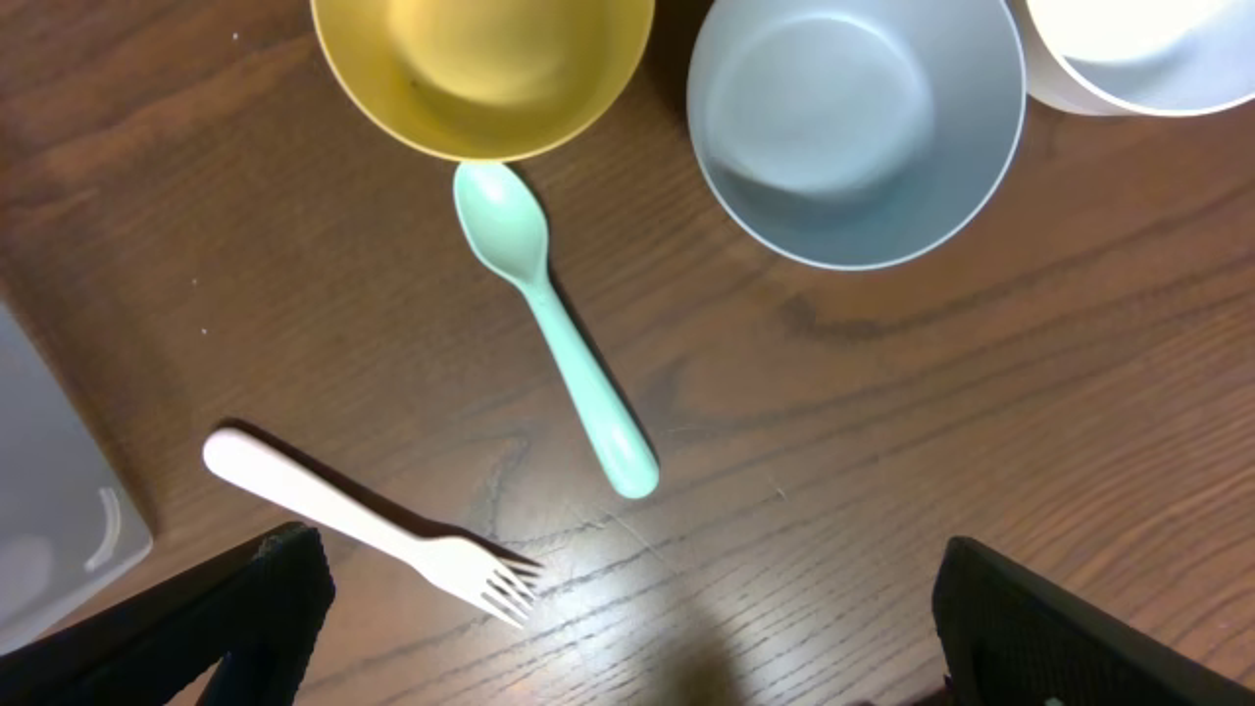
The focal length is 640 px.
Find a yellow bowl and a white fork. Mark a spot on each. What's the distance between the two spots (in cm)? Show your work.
Yellow bowl: pixel (485, 77), depth ≈ 26.3 cm
White fork: pixel (451, 559), depth ≈ 28.5 cm
Offset in the image plane ≈ 20.8 cm
Depth offset = 28.5 - 26.3 = 2.2 cm
Straight-line distance = sqrt(offset in the image plane^2 + depth offset^2) = sqrt(20.8^2 + 2.2^2) = 20.9 cm
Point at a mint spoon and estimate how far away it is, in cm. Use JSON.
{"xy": [499, 208], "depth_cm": 26.3}
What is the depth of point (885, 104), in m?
0.27
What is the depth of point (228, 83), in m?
0.26
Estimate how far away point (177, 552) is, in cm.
28.5
